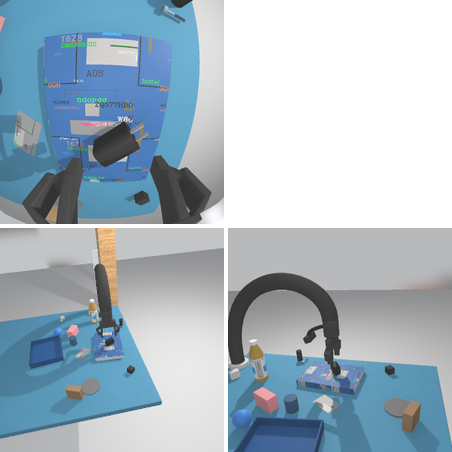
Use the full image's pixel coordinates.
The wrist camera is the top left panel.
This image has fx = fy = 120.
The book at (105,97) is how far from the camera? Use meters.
0.139
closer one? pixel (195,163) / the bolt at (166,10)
bolt at (166,10)
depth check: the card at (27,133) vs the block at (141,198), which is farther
block
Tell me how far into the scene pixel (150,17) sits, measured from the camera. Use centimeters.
12.6
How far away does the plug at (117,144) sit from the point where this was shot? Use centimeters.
11.9
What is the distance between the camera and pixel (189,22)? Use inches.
5.0
